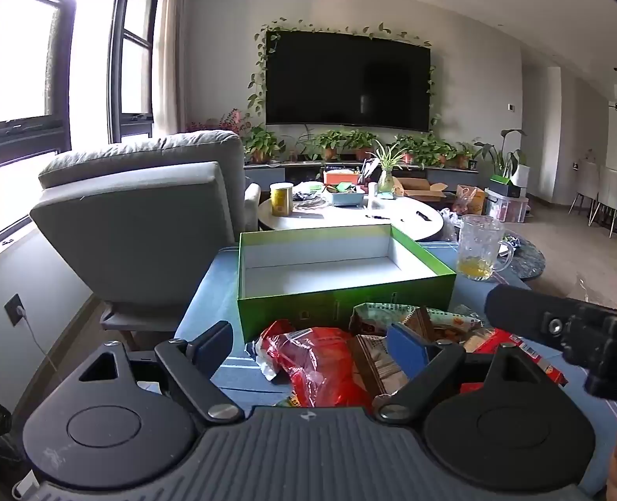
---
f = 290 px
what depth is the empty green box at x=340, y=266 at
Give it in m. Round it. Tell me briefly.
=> The depth is 0.5 metres.
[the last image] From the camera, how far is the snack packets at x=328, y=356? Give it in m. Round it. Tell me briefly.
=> The depth is 0.2 metres.
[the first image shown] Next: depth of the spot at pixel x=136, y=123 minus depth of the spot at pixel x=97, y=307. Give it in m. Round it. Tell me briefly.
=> About 0.6 metres.
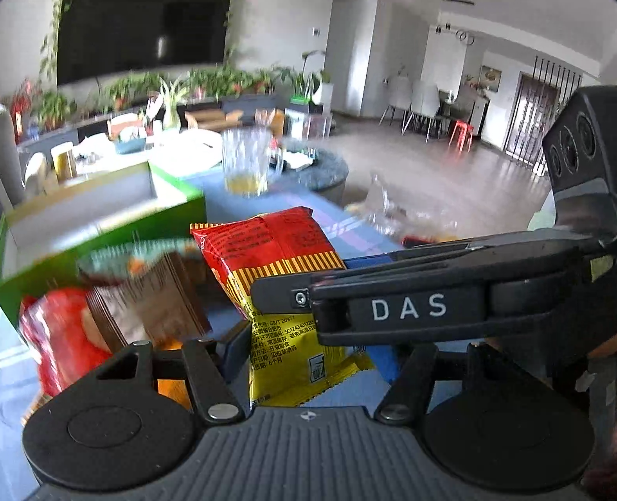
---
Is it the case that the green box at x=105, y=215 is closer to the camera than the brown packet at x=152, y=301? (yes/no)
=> no
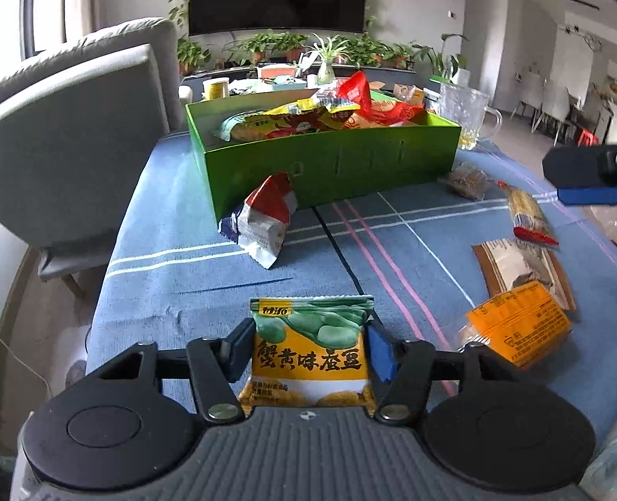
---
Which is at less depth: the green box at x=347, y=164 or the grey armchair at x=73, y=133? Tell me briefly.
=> Should be the green box.
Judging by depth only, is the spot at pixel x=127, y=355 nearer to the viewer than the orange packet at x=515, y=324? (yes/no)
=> yes
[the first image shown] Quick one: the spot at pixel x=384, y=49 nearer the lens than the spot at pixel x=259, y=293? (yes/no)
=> no
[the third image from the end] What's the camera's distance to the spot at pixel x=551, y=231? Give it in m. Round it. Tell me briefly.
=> It's 2.4 metres away.
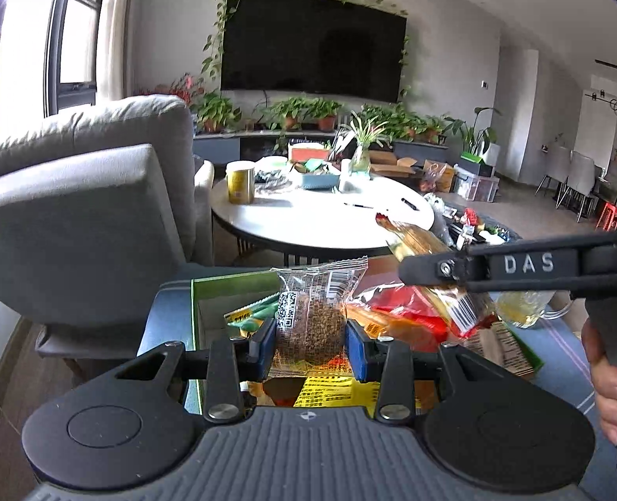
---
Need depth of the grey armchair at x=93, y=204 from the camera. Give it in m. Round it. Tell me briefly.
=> Estimated at 0.3 metres.
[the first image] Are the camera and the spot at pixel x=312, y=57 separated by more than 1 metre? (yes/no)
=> yes
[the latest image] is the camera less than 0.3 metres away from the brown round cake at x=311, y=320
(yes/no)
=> yes
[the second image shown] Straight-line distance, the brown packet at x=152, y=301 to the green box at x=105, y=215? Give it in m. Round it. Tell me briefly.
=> My estimate is 0.3 metres.
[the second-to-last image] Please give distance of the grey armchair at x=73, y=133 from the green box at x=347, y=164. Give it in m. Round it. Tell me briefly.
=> Roughly 0.5 metres.
